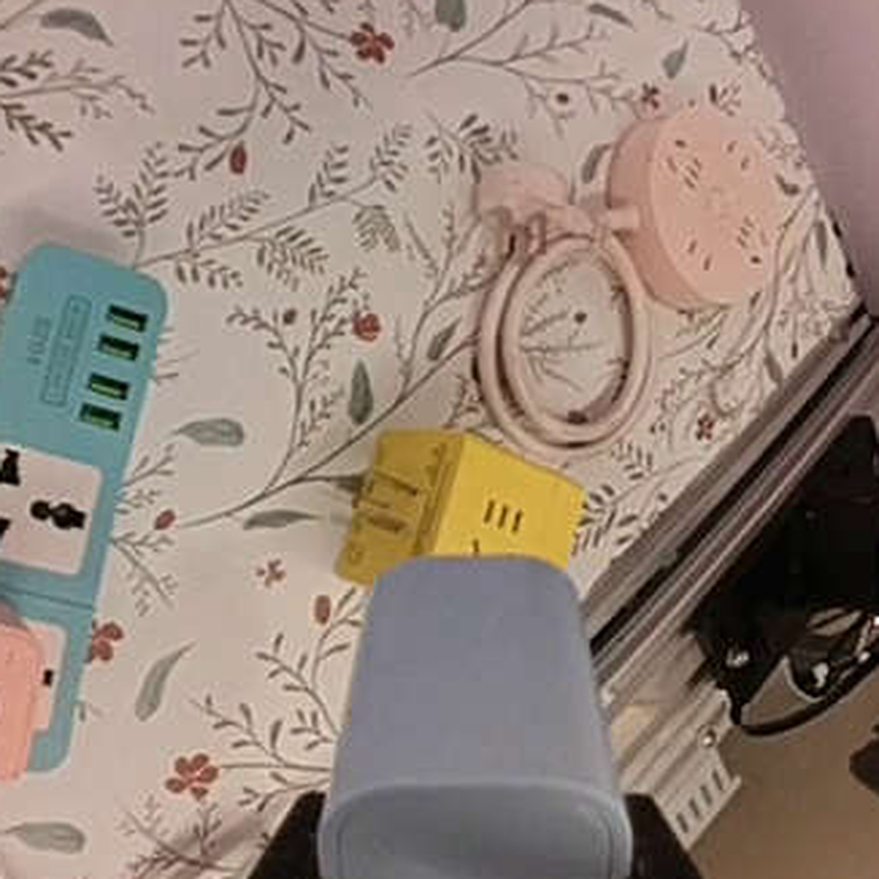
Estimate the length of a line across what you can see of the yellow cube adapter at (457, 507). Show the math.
True size ≈ 8.1 cm
Opposite edges: (358, 507), (580, 507)
Size in the image = 580 − 358 = 222 px
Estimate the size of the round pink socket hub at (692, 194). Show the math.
True size ≈ 9.7 cm
Opposite edges: (660, 118), (737, 299)
Size in the image = √((737 − 660)² + (299 − 118)²) = 197 px
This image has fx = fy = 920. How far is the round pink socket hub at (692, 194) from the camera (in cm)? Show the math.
Distance from the camera = focal length × true size ÷ size in the image = 920 × 9.7 ÷ 197 = 45.3 cm
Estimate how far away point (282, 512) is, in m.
0.327
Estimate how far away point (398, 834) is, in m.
0.071
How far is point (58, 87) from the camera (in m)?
0.284
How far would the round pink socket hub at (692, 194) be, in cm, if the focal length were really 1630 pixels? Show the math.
Distance from the camera = focal length × true size ÷ size in the image = 1630 × 9.7 ÷ 197 = 80.3 cm
